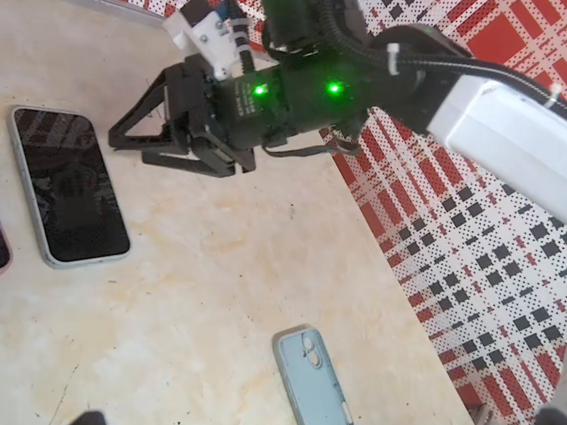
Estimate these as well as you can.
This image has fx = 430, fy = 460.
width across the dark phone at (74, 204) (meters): 0.069
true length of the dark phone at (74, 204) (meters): 0.149
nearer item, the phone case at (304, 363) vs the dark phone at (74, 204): dark phone
